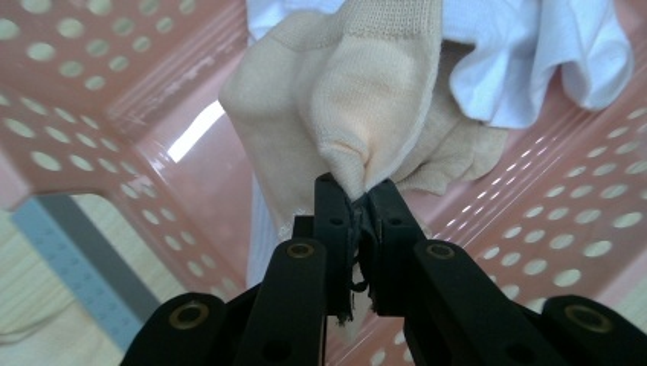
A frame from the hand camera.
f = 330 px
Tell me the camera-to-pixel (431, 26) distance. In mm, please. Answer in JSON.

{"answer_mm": 87}

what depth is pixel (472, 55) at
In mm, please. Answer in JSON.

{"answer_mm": 139}

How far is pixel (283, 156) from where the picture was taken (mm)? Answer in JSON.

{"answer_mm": 119}

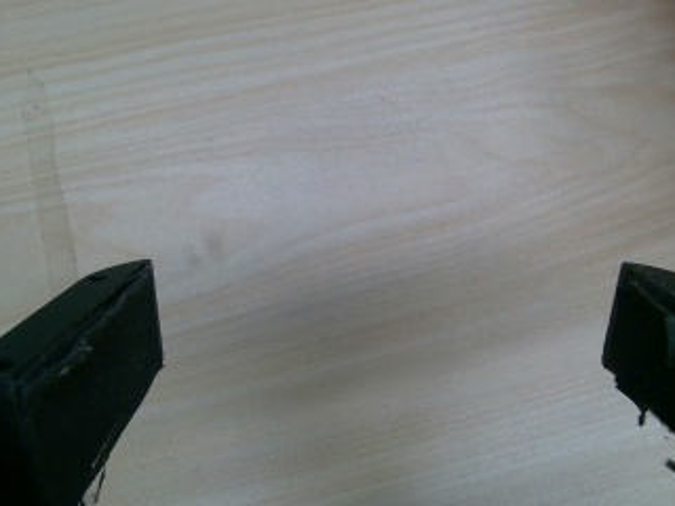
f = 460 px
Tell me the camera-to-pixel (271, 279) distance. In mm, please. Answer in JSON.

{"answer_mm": 156}

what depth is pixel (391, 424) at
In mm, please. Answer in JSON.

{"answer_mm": 147}

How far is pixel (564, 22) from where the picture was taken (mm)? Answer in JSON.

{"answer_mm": 178}

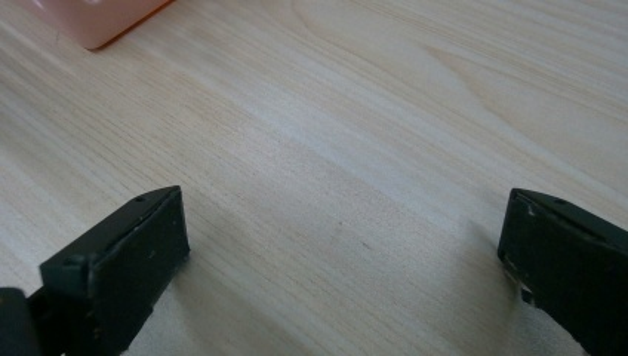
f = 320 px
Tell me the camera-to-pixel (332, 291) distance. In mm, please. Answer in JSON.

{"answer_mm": 95}

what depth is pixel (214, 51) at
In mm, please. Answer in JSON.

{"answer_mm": 138}

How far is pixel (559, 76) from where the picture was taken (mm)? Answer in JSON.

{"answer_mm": 132}

